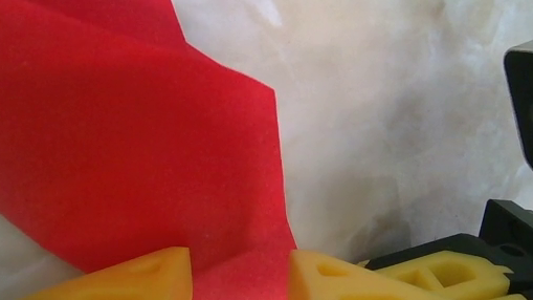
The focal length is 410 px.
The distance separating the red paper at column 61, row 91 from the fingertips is 5.4 centimetres.
